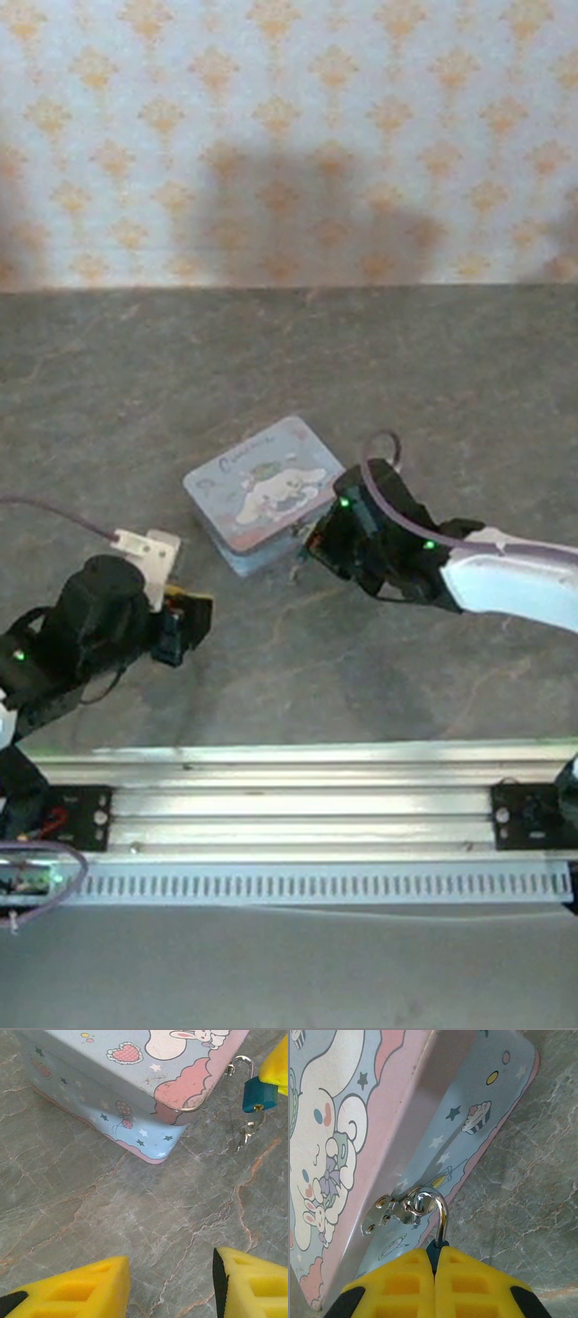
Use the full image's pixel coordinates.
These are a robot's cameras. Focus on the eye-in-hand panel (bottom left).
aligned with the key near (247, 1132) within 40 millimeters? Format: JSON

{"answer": false}

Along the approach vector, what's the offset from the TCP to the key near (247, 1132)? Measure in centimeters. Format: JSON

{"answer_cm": 15.6}

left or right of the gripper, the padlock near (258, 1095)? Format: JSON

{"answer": "right"}

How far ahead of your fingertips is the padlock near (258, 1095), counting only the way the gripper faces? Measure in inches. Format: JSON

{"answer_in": 4.7}

